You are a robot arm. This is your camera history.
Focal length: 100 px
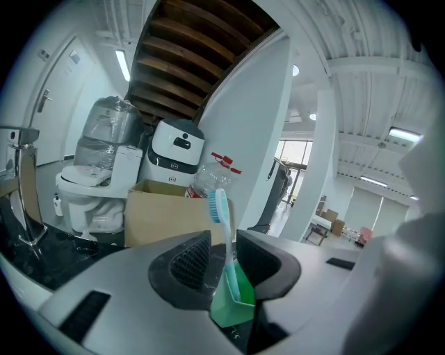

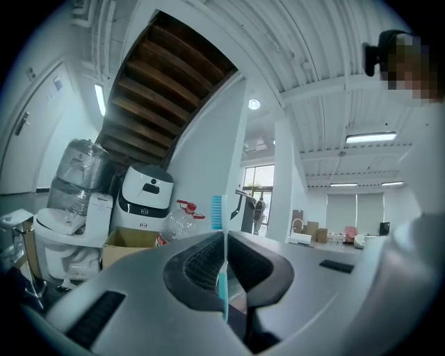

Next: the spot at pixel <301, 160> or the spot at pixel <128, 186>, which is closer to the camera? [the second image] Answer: the spot at pixel <128, 186>
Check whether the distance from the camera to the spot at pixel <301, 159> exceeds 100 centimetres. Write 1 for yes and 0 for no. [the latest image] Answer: 1
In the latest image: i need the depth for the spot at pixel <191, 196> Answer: 95.9 centimetres
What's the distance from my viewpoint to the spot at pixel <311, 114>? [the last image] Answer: 139.7 centimetres
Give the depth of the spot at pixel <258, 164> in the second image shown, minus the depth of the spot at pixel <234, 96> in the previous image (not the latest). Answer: 632.1 centimetres
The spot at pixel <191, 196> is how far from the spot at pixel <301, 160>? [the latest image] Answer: 305.4 centimetres
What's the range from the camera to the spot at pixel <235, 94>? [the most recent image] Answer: 106.0 centimetres
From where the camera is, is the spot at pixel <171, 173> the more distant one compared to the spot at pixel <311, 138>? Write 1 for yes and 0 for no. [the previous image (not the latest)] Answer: 0
